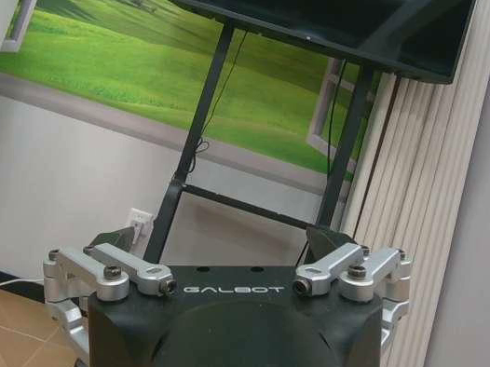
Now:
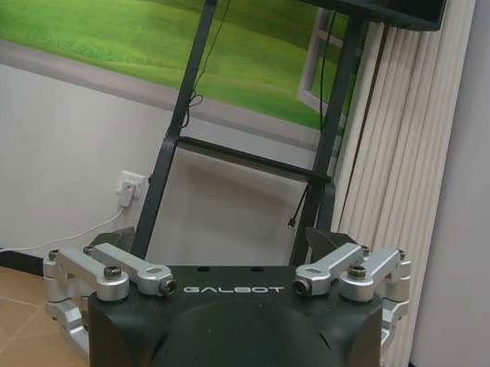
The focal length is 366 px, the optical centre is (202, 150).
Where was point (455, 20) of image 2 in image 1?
[473, 70]
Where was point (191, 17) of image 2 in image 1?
[204, 60]
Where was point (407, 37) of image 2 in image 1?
[420, 88]
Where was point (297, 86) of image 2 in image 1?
[307, 130]
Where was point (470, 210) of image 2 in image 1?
[480, 271]
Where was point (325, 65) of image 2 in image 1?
[335, 110]
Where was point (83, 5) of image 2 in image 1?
[101, 48]
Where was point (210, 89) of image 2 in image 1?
[220, 131]
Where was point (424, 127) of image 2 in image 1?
[435, 178]
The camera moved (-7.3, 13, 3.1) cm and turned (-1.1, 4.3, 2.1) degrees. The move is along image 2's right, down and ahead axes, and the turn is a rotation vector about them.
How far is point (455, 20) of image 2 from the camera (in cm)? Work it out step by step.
In image 1: (473, 70)
Lens distortion: small
With the camera's turn undone = (473, 70) rotated by (1.1, -4.3, -2.1) degrees = (431, 58)
Parallax in y = 58 - 20 = 38 px
Pixels from centre = 58 - 150 = -92 px
Depth = (focal length * move down - pixels from centre * move ahead) / parallax = (366 * 13 - (-92) * 3.1) / 38 = (4758 - (-285.2)) / 38 = 5043.2 / 38 = 132.7 cm
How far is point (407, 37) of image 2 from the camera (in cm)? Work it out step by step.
In image 1: (420, 88)
Lens distortion: small
With the camera's turn undone = (420, 88) rotated by (1.1, -4.3, -2.1) degrees = (383, 76)
Parallax in y = 76 - 37 = 39 px
Pixels from centre = 76 - 150 = -74 px
Depth = (focal length * move down - pixels from centre * move ahead) / parallax = (366 * 13 - (-74) * 3.1) / 39 = (4758 - (-229.4)) / 39 = 4987.4 / 39 = 127.9 cm
